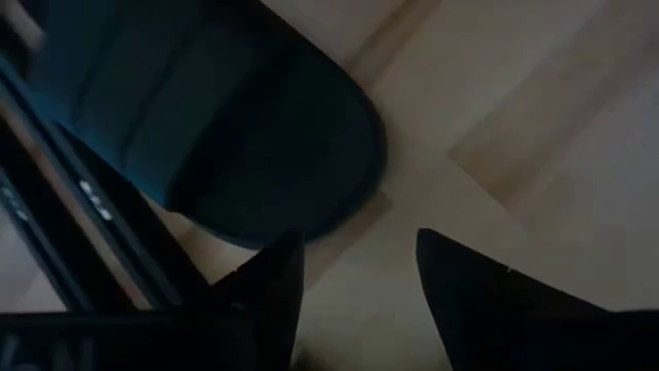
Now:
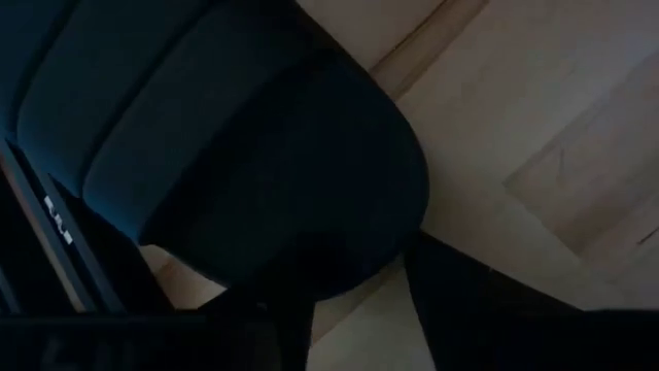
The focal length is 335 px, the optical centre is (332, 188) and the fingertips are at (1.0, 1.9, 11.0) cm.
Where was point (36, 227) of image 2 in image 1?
[76, 209]
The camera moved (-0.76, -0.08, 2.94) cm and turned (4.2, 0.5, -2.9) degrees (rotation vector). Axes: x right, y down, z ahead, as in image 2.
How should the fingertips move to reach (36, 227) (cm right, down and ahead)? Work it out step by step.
Match in image 1: (76, 209)
Lens distortion: small
Corrected for the turn = (76, 209) rotated by (-4.2, -0.5, 2.9) degrees = (68, 221)
Shift in x = 68 − 36 = 32 px
Pixels from centre = 68 − 332 = -264 px
Depth = (focal length × move right − pixels from centre × move ahead) / shift = (335 × (-0.76) − (-264) × 2.94) / 32 = (-254.6 − (-776.16)) / 32 = 521.56 / 32 = 16.3 cm
Right of the camera ≈ -14.6 cm
Down from the camera ≈ 1.9 cm
From the fingertips = (right, down, depth) − fingertips = (-14.6, 1.9, 16.3) − (1.0, 1.9, 11.0) = (-15.6, 0.0, 5.3) cm
Is that point where the fingertips would close? no
